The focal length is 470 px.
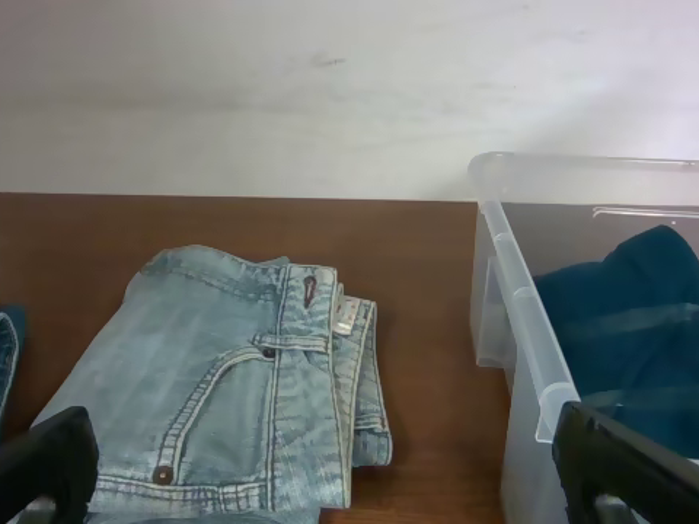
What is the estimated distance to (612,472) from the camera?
7.9 cm

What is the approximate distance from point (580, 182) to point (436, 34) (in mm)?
273

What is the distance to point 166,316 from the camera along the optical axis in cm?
33.0

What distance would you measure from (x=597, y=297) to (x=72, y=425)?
30.3 cm

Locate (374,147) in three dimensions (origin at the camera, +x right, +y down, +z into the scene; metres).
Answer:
(0.032, -0.144, 0.601)

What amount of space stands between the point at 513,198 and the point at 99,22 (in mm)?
504

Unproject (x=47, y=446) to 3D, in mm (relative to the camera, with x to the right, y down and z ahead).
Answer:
(-51, 31, 77)

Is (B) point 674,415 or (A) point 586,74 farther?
(A) point 586,74

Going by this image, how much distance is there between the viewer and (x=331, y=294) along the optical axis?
35.6cm

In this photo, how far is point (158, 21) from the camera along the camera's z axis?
0.534 m

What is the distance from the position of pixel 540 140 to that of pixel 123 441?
55.4cm

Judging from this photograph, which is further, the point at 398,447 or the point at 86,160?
the point at 86,160

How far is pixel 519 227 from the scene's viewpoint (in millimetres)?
378

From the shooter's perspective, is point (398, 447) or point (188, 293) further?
point (188, 293)

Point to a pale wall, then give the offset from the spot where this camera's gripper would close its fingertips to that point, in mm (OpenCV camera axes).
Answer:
(342, 88), offset (-3, -242, 470)

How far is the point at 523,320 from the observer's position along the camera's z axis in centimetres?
18.9

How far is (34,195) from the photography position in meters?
0.635

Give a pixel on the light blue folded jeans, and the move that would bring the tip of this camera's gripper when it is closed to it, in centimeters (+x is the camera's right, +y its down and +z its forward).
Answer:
[232, 386], offset (-6.8, 4.3, 19.5)

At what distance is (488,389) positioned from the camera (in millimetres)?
341
